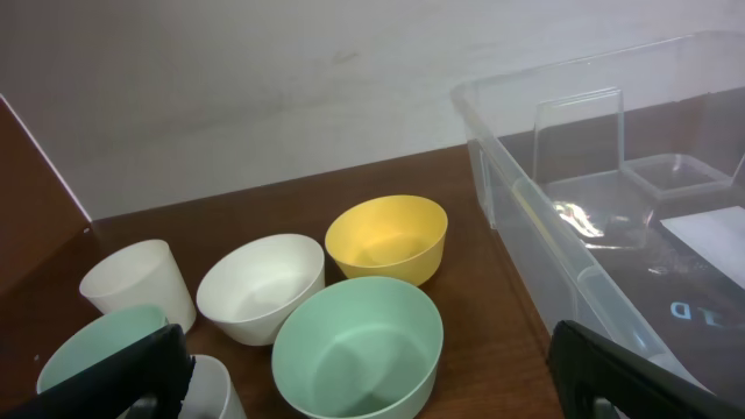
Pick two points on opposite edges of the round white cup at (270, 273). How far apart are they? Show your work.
Physical span ≈ 11.6 cm
Opposite edges: (221, 328), (305, 236)
Span in the image = √((305 - 221)² + (328 - 236)²) = 125 px
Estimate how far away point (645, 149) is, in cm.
44.2
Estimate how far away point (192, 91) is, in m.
0.57
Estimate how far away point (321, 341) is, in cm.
30.3
